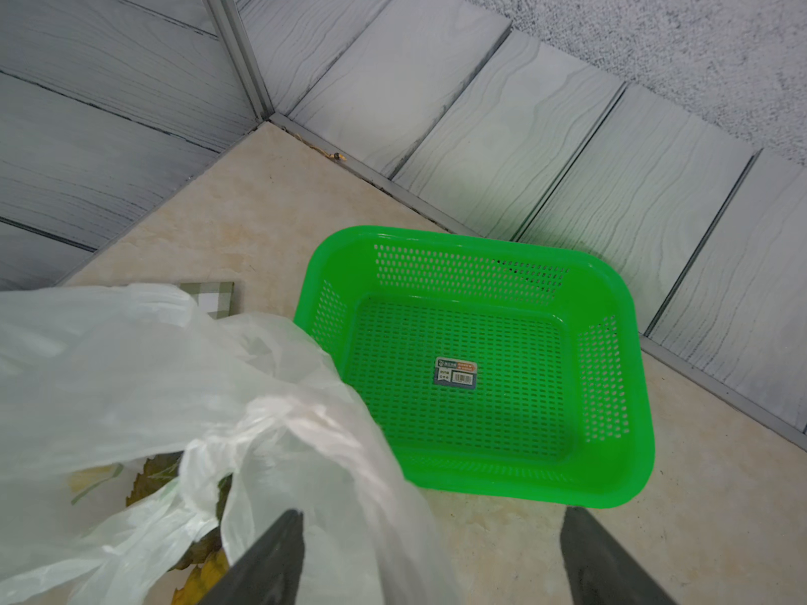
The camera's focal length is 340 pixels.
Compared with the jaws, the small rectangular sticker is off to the right.
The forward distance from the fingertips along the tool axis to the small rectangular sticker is 29.9 centimeters.
